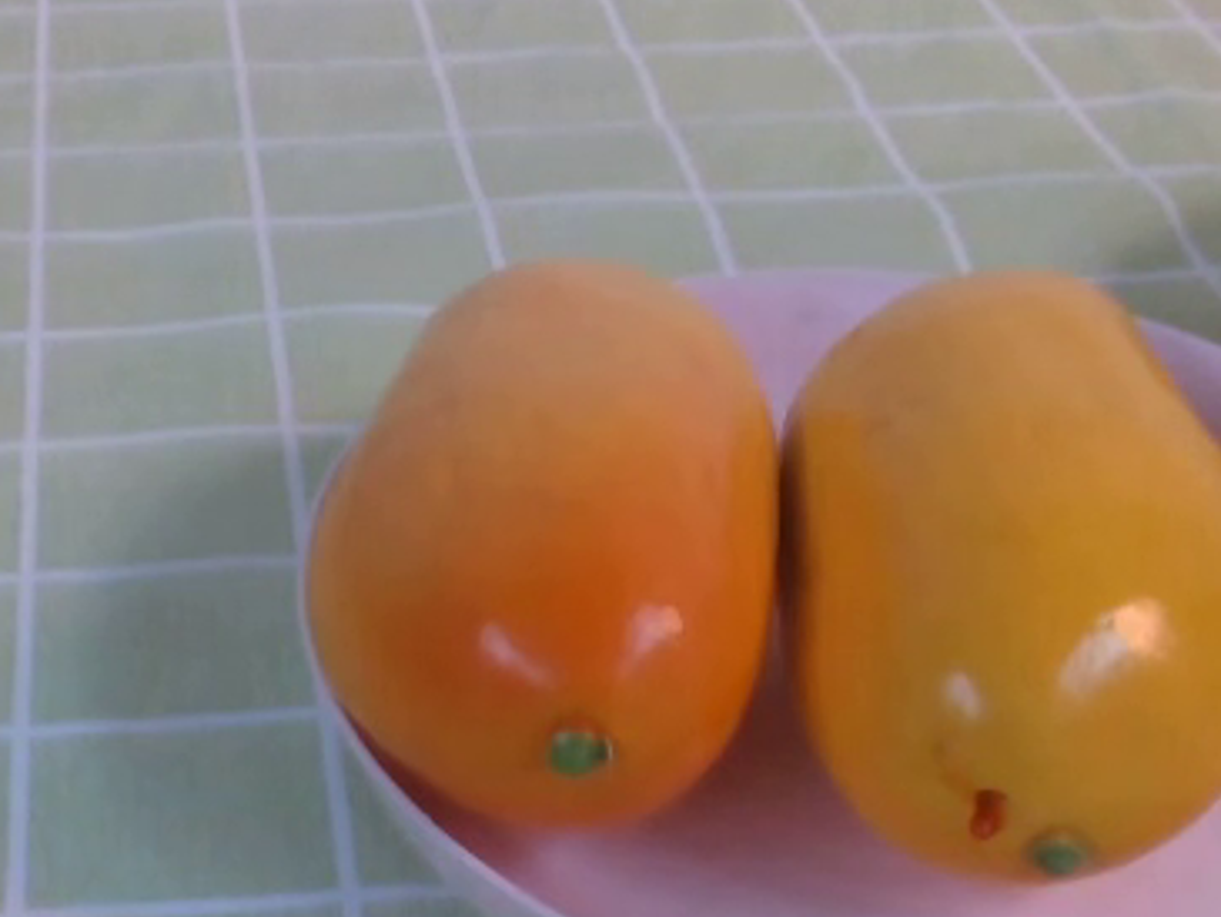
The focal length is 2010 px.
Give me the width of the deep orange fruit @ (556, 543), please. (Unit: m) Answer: 0.066 m.
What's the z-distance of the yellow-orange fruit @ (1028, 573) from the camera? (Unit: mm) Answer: 252 mm.
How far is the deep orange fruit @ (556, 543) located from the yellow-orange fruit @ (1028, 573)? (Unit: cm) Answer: 5.8 cm.
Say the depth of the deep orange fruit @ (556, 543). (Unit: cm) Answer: 25.6 cm.
